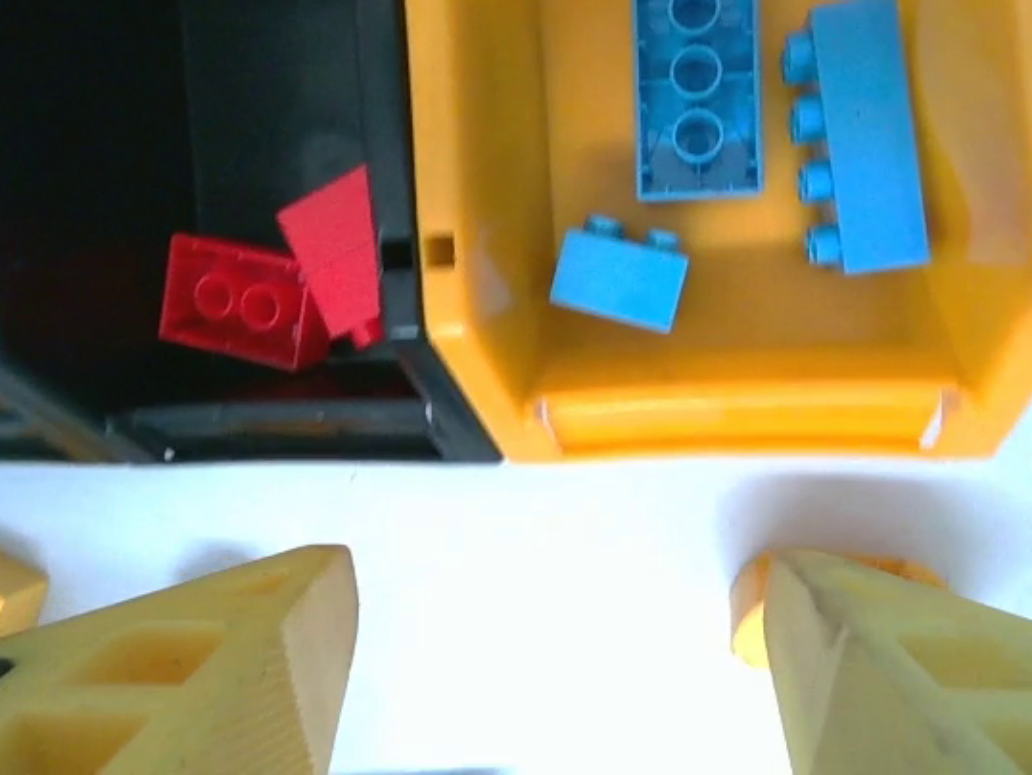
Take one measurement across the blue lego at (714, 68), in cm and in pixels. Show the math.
True size ≈ 3.1 cm
Opposite edges: (636, 70), (759, 68)
Apparent size = √((759 − 636)² + (70 − 68)²) = 123 px
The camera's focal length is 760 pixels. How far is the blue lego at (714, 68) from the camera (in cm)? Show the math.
Distance = focal length × true size ÷ apparent size = 760 × 3.1 ÷ 123 = 19.2 cm
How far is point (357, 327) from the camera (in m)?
0.209
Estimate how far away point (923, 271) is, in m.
0.187
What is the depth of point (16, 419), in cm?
22.3
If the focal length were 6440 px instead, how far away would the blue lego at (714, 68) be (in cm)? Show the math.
Distance = focal length × true size ÷ apparent size = 6440 × 3.1 ÷ 123 = 162.3 cm
